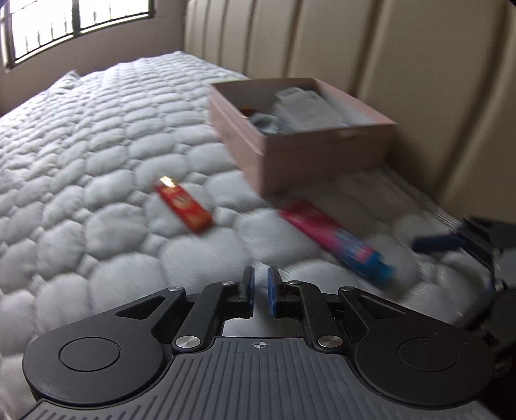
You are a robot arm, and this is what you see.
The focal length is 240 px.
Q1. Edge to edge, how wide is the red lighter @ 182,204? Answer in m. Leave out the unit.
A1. 0.024

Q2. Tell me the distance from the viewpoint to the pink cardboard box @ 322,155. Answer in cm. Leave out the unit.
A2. 25.1

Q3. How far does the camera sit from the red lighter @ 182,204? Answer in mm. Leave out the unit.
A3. 224

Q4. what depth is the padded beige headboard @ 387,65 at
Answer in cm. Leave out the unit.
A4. 26.5

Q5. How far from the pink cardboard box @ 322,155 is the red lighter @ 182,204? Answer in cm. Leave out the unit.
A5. 15.6

